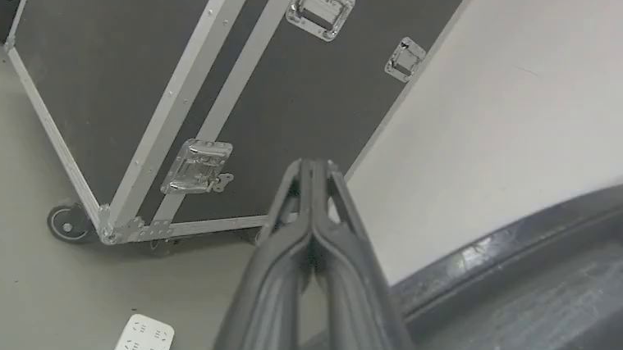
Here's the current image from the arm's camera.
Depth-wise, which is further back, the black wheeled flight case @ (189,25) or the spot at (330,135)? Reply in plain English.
For the black wheeled flight case @ (189,25) versus the spot at (330,135), the deeper object is the spot at (330,135).

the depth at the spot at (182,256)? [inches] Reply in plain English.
From the viewpoint of this photo, the spot at (182,256) is 43.6 inches away.

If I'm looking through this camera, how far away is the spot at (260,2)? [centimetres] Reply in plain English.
The camera sees the spot at (260,2) at a depth of 68.1 centimetres.

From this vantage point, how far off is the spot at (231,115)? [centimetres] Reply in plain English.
The spot at (231,115) appears at a camera distance of 79.3 centimetres.

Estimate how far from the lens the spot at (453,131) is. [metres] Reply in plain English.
Along the camera's viewing axis, the spot at (453,131) is 1.143 metres out.

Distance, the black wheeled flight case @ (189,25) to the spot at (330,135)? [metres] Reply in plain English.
The black wheeled flight case @ (189,25) and the spot at (330,135) are 0.466 metres apart.

